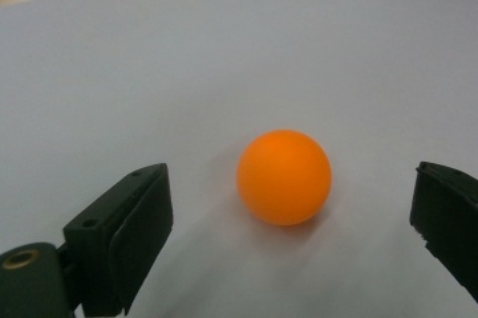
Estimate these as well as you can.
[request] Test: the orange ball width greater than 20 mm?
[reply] yes
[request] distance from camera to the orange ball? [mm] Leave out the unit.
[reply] 104
